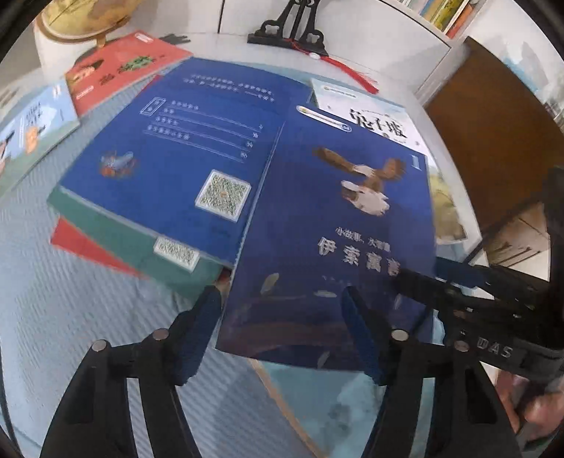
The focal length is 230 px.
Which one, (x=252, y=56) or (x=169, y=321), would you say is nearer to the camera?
(x=169, y=321)

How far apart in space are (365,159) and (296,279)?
0.134 meters

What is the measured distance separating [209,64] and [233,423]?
339 mm

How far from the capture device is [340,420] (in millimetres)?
110

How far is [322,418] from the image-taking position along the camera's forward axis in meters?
0.109

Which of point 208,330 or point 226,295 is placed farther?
point 226,295

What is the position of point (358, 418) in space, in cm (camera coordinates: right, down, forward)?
(5.5, 13.4, 11.2)

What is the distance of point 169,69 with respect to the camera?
203 mm

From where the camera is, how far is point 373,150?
0.207 m

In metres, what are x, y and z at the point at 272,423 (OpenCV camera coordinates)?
(-0.005, 0.122, 0.104)

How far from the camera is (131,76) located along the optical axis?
18.6 centimetres

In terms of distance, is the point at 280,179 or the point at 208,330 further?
the point at 280,179

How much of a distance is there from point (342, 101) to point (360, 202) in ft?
0.520

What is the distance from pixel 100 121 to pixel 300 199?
0.214 metres

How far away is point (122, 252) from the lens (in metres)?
0.117

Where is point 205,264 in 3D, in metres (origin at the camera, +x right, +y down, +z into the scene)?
(-0.045, 0.021, 0.126)

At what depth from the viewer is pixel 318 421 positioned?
108 mm

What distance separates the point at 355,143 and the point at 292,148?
7.2cm

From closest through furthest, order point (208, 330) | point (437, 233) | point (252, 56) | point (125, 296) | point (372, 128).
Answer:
point (208, 330) < point (125, 296) < point (437, 233) < point (372, 128) < point (252, 56)

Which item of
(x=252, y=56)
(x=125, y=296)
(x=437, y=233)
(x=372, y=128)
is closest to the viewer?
(x=125, y=296)

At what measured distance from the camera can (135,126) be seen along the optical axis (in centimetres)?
14.8

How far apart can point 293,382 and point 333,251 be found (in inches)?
3.53

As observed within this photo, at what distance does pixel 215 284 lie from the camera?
127mm
